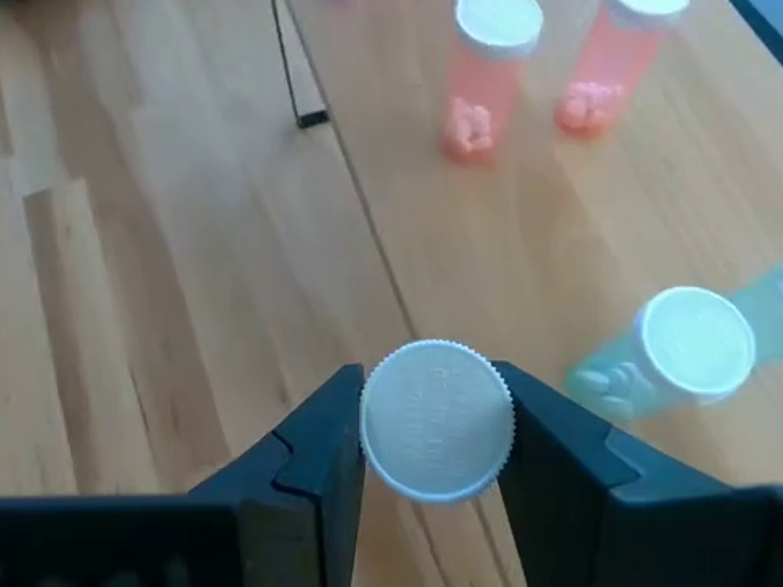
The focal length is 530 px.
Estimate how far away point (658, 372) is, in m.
0.120
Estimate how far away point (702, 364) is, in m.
0.119
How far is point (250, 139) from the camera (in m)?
0.387
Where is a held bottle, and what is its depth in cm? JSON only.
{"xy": [436, 418], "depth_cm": 8.7}
